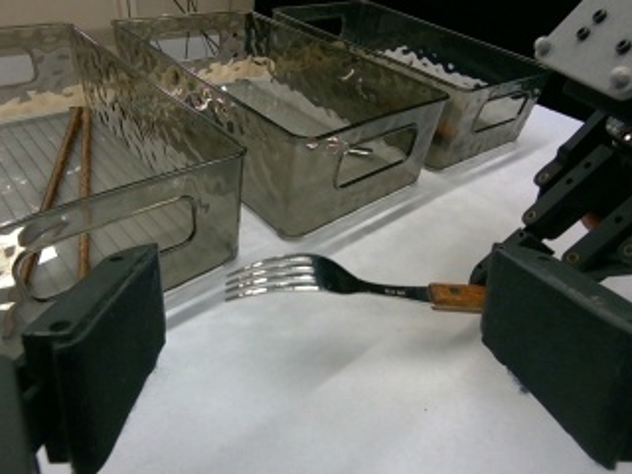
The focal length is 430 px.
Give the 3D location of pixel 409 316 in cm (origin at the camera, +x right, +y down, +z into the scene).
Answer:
(5.4, 4.7, 25.3)

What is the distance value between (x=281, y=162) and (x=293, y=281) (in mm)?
85

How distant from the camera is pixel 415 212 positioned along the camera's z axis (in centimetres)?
33.8

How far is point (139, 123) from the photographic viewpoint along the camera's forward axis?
0.31 metres

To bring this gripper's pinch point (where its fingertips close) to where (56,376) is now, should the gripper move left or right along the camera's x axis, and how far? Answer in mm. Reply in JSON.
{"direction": "left", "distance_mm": 41}

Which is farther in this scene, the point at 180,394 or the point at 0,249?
the point at 180,394

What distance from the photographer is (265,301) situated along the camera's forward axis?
246 millimetres

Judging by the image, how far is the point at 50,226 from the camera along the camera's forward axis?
0.17 meters

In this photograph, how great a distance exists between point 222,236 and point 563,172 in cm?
18.1

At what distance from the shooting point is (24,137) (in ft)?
1.12

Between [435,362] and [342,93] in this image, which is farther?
[342,93]

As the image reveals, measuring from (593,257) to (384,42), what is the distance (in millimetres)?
456

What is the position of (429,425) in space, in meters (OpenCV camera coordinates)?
(0.053, 0.088, 0.202)

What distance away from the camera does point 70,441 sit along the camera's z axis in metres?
0.07

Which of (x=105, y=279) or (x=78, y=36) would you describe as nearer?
(x=105, y=279)

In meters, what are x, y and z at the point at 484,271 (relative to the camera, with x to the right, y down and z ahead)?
(0.091, 0.019, 0.238)

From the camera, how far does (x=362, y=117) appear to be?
0.40 m

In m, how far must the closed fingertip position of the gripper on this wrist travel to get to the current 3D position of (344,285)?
0.10

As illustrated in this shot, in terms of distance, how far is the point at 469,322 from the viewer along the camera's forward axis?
257mm

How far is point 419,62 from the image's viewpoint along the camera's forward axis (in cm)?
52.9

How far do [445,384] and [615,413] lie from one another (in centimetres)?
16.2

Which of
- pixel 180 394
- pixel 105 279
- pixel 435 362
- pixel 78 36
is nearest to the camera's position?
pixel 105 279

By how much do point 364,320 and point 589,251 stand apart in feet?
0.37

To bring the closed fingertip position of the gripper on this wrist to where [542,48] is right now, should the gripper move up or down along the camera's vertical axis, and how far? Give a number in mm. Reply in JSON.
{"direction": "up", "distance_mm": 82}

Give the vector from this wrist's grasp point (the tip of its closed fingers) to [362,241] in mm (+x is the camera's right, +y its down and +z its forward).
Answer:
(29, -4, 187)

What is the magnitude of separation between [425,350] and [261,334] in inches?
3.50

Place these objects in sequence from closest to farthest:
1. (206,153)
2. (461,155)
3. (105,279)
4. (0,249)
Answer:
(105,279), (0,249), (206,153), (461,155)
